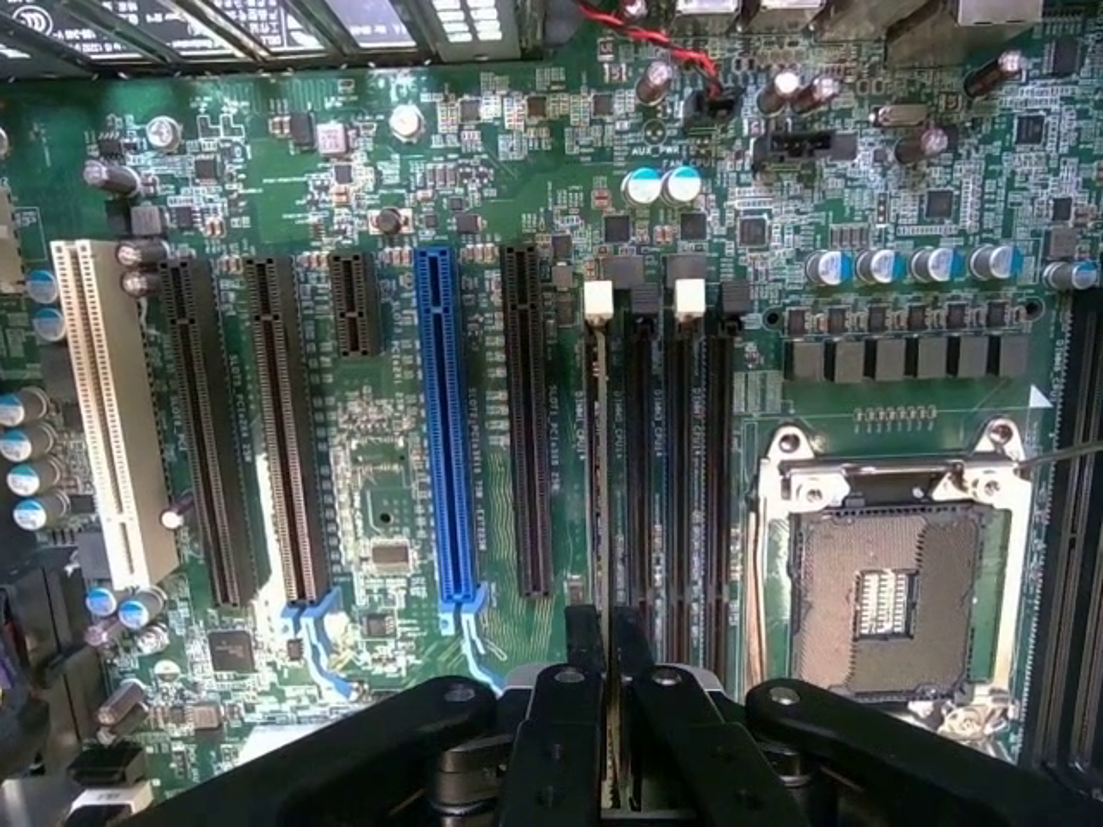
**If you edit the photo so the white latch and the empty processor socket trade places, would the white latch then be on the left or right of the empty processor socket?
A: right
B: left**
A

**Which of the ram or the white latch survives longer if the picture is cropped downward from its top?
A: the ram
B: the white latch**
A

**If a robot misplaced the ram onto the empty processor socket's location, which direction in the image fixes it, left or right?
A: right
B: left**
B

